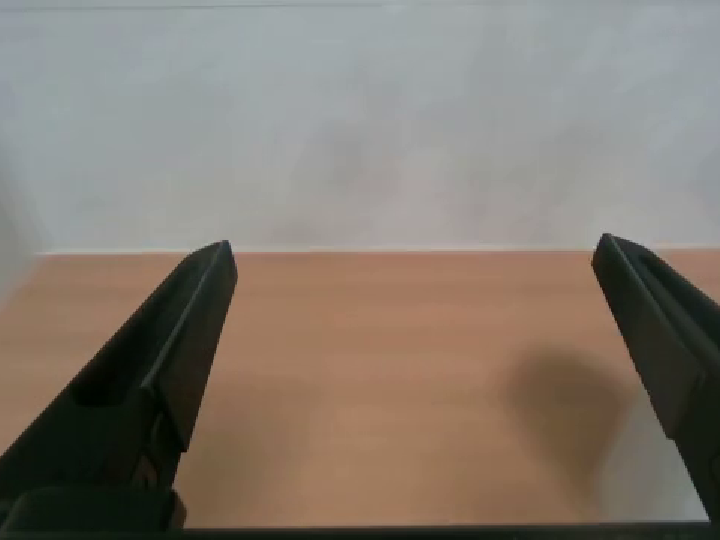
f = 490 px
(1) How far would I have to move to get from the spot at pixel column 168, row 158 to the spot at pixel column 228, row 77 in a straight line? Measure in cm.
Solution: 17.1
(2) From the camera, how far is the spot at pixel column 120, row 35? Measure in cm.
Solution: 68.7
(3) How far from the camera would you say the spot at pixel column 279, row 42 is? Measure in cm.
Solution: 68.5
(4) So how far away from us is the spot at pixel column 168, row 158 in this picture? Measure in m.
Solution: 0.790
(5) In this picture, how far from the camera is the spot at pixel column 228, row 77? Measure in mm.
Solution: 714
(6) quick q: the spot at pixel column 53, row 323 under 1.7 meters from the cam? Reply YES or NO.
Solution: YES.
